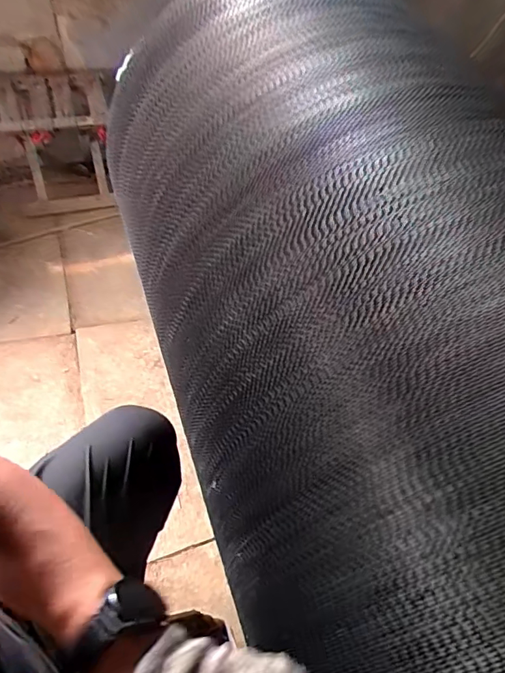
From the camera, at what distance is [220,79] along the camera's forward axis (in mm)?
638

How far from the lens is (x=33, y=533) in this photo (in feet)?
1.260

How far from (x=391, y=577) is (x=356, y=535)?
39mm

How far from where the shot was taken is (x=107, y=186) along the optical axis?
1541 millimetres

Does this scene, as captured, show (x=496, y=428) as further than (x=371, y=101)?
No

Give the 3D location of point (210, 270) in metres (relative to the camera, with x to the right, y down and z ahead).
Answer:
(-0.047, -0.074, 0.566)

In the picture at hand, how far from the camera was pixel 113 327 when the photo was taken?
4.049 feet

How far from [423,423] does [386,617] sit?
0.461 feet

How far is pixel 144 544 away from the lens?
67.2cm

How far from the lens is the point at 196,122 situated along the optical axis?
652mm

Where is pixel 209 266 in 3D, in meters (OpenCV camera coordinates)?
(-0.048, -0.079, 0.567)

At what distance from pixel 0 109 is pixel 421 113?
1313 millimetres

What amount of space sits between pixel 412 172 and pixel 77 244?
3.735ft

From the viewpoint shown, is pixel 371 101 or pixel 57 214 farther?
pixel 57 214

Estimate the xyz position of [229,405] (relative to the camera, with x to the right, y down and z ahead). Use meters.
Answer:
(-0.024, 0.072, 0.510)

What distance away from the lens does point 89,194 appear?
1494 millimetres

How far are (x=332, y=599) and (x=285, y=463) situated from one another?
0.113m

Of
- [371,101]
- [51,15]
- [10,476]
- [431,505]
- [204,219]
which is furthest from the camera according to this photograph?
[51,15]

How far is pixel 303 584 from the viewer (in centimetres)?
39.9

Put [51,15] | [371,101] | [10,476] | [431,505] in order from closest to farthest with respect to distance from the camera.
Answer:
[431,505]
[10,476]
[371,101]
[51,15]

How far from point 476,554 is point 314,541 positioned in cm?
12.8

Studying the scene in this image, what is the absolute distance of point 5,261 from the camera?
4.464 ft

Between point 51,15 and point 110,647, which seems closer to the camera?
point 110,647
